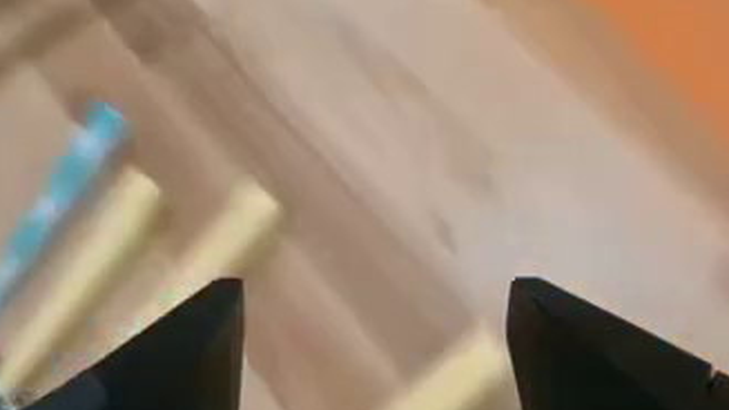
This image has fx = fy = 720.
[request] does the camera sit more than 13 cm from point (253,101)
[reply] Yes
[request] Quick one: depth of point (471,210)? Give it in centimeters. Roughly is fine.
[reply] That's 29 cm.
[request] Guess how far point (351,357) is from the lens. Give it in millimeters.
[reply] Its depth is about 281 mm.
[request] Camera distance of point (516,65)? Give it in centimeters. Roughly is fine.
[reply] Around 30 cm.
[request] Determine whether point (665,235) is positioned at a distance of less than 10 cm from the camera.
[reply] No
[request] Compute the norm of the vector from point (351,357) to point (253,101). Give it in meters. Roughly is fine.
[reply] Around 0.12 m, point to point.
